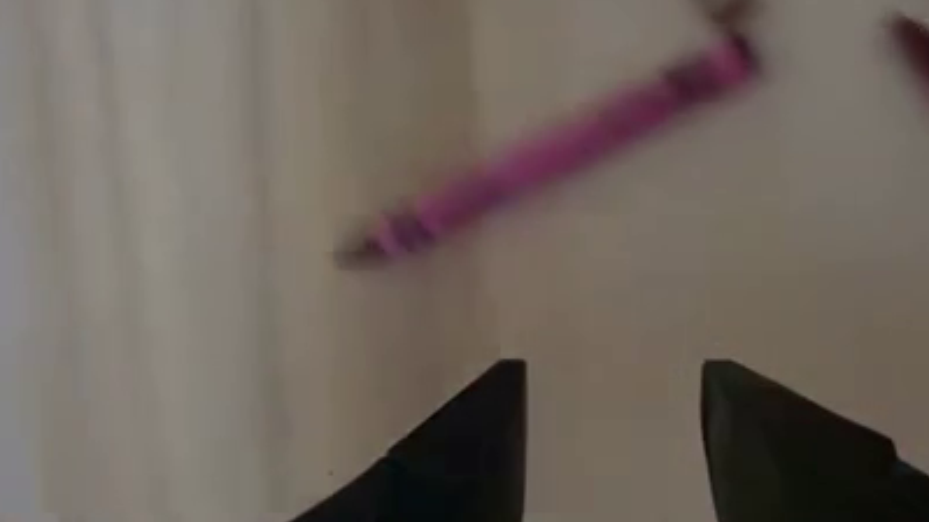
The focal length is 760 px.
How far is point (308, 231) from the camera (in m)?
0.161
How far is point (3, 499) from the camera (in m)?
0.188
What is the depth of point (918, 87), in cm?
13.0
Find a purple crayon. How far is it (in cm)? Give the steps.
Pixel: (564, 147)
Edge pixels: (341, 262), (752, 53)
Apparent size = √((752 - 341)² + (262 - 53)²) = 461 px
Real size ≈ 9.2 cm
Depth = focal length × real size / apparent size = 760 × 9.2 / 461 = 15.2 cm
